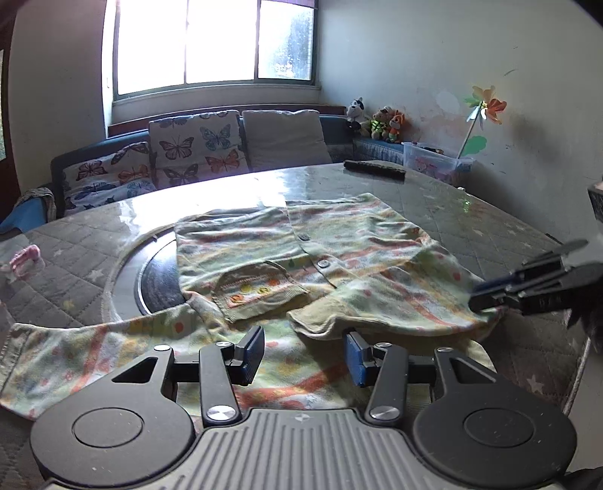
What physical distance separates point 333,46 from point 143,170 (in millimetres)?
2205

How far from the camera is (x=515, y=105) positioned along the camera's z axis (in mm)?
1072

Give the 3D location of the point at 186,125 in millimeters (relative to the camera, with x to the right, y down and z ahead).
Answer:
(-733, -871, 1480)

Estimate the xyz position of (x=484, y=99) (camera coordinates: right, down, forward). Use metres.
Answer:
(1.034, -0.949, 1.147)

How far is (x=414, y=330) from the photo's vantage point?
0.635ft

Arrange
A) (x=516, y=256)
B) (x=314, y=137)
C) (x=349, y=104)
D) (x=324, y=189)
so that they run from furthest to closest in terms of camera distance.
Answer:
1. (x=349, y=104)
2. (x=314, y=137)
3. (x=324, y=189)
4. (x=516, y=256)

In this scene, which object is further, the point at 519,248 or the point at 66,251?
the point at 519,248

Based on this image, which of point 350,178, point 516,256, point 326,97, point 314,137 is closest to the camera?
point 516,256

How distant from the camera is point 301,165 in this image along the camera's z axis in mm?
1874

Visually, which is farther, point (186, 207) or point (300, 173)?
point (300, 173)

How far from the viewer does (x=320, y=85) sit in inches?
101.39

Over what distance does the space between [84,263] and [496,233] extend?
0.671 m

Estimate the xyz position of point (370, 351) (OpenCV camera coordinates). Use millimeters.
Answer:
(27, 35, 107)

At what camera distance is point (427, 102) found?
1619 mm

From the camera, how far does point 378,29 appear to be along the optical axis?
1666 mm

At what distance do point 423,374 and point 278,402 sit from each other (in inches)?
4.07

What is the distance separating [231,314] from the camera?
24.2cm

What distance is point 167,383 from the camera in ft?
0.239

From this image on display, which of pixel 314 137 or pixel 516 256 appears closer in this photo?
pixel 516 256

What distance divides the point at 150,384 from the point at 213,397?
0.019 meters

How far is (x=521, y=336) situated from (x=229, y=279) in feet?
1.036

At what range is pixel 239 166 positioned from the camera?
5.584ft

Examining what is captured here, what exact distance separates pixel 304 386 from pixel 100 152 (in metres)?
1.894
